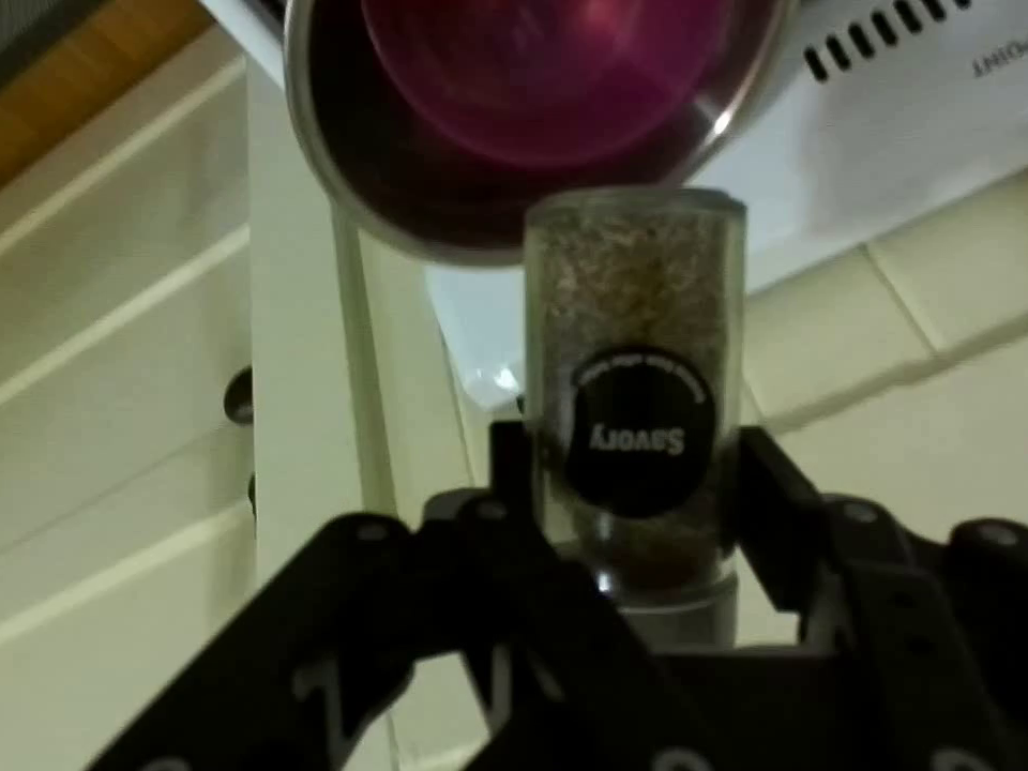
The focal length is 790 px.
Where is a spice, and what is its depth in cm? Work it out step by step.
Position in the image: (636, 289)
Opposite edges: (526, 415), (738, 419)
Apparent span = √((738 - 526)² + (419 - 415)²) = 212 px
Actual span ≈ 3.9 cm
Distance = focal length · actual span / apparent span = 790 · 3.9 / 212 = 14.5 cm
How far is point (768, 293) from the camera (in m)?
0.421
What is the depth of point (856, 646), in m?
0.089
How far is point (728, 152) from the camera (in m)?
0.383
